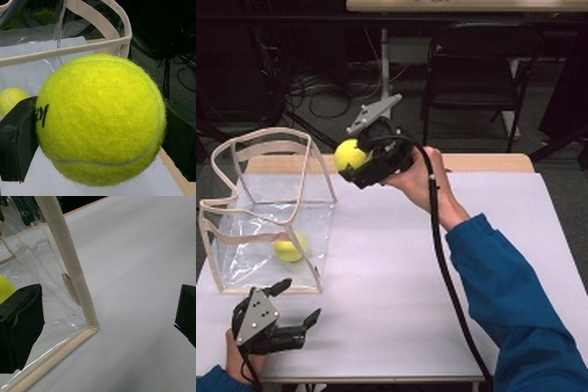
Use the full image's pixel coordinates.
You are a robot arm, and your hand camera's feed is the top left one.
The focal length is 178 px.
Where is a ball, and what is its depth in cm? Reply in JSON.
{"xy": [101, 118], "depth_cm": 7.1}
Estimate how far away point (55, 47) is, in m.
0.485
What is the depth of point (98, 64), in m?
0.081
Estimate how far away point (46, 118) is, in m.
0.080
